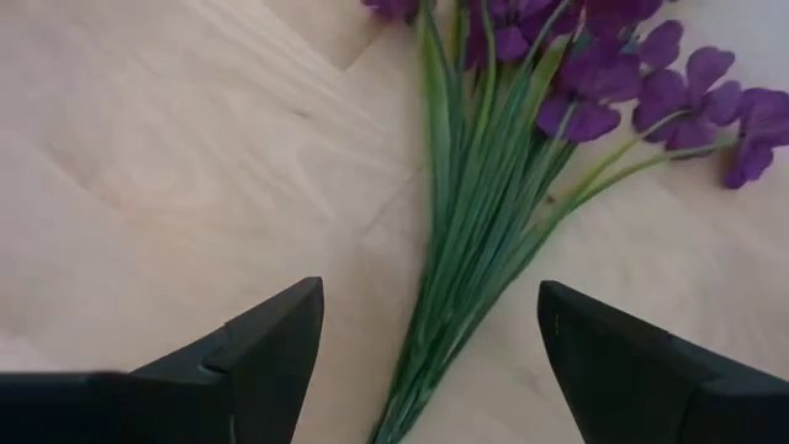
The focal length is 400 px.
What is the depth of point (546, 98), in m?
0.14
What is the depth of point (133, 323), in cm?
13.4
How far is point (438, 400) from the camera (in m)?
0.14
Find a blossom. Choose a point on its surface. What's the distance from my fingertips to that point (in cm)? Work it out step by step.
Where the fingertips would meet: pixel (435, 292), depth: about 10.9 cm
Blossom: pixel (670, 96), depth: about 15.8 cm
Ahead = object depth - fingertip depth = 15.8 - 10.9 = 4.9 cm
Right of the fingertips: about 9.9 cm
Down from the fingertips: about -6.9 cm
Straight-line distance = sqrt(ahead^2 + right^2 + down^2) = sqrt(4.9^2 + 9.9^2 + (-6.9)^2) = 13.0 cm
